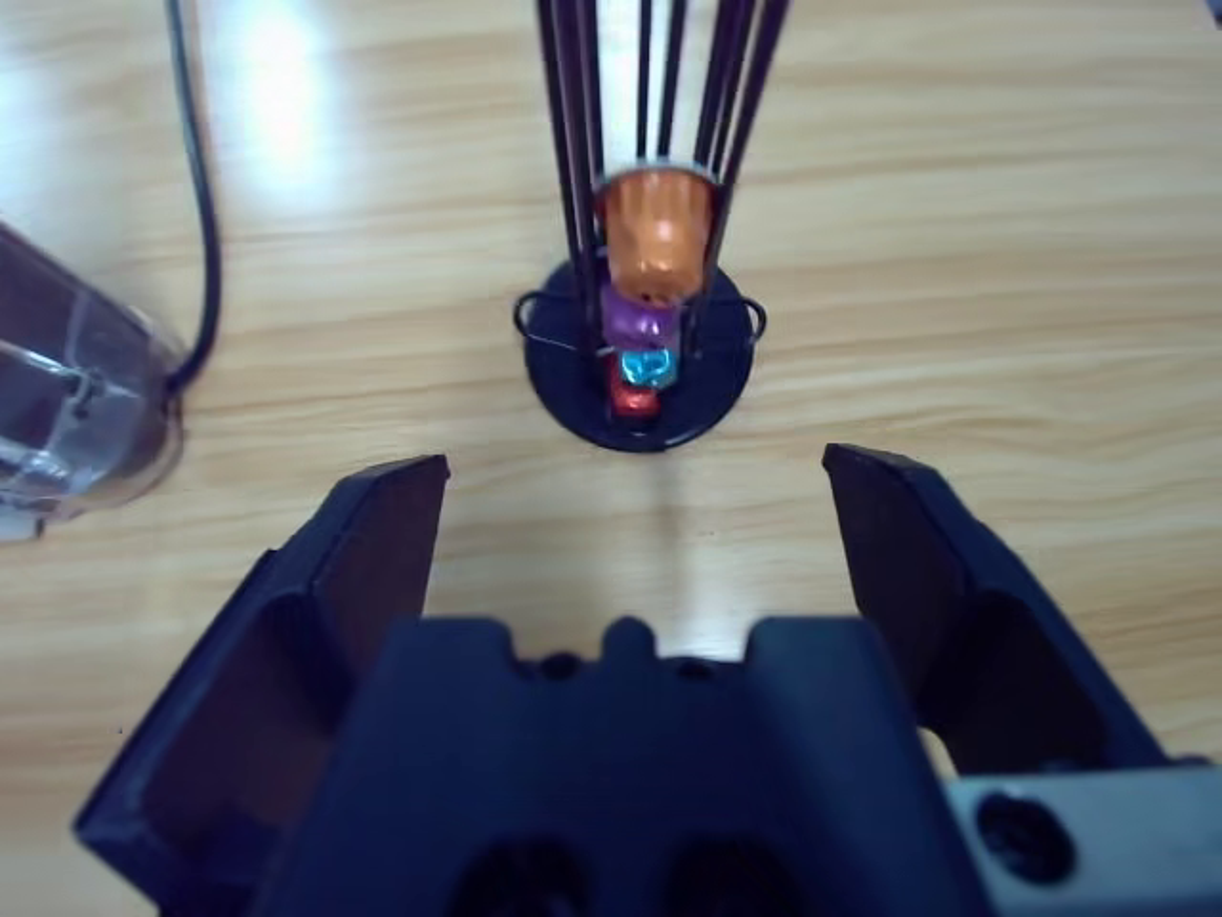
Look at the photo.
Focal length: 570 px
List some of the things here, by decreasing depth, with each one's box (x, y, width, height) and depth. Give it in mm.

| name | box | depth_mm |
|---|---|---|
| transparent plastic container | [0, 224, 181, 307] | 214 |
| blue coffee capsule | [619, 350, 59, 40] | 207 |
| purple coffee capsule | [601, 283, 79, 69] | 172 |
| orange coffee capsule | [598, 166, 114, 140] | 140 |

